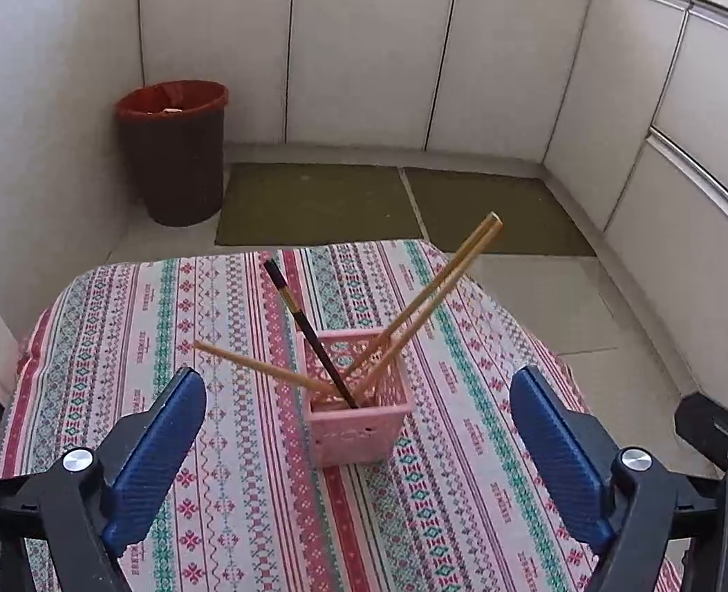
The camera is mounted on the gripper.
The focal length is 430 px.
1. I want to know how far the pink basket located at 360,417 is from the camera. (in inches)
11.2 in
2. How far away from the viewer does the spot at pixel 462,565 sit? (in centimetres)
29.5 cm
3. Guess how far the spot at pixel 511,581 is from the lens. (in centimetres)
28.4 cm
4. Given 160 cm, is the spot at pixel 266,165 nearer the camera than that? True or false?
true
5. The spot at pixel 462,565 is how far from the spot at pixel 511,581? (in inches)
1.9 in
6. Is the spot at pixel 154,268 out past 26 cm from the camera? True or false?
true
